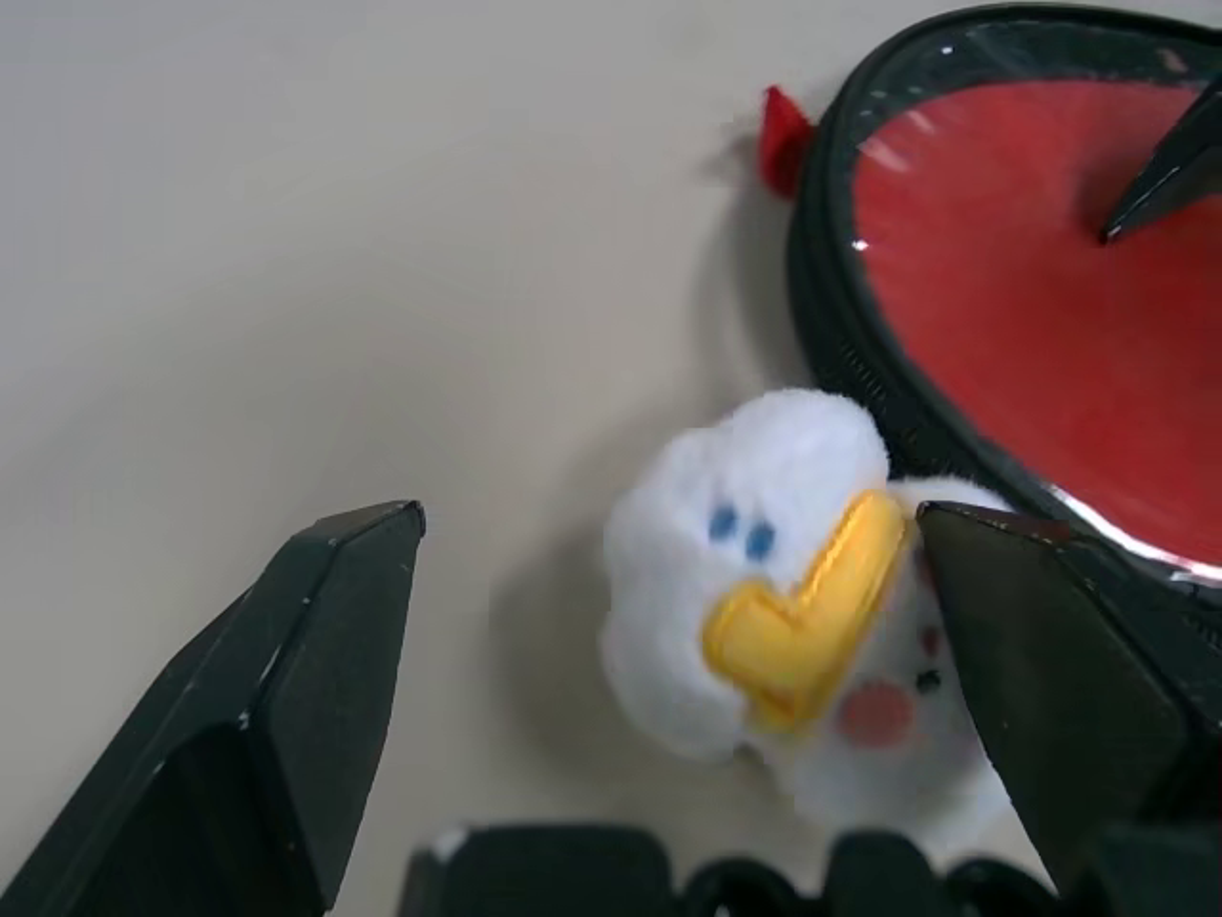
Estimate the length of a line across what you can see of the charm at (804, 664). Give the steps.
Real size ~ 6.0 cm
Endpoints: (804, 388), (804, 814)
Size in pixels = 814 - 388 = 426 px
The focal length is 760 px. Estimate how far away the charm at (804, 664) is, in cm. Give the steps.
Depth = focal length * real size / size in pixels = 760 * 6.0 / 426 = 10.7 cm
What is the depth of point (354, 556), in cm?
7.7
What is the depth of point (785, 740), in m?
0.100
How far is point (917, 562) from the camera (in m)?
0.106
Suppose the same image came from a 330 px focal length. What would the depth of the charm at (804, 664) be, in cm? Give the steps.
Depth = focal length * real size / size in pixels = 330 * 6.0 / 426 = 4.6 cm
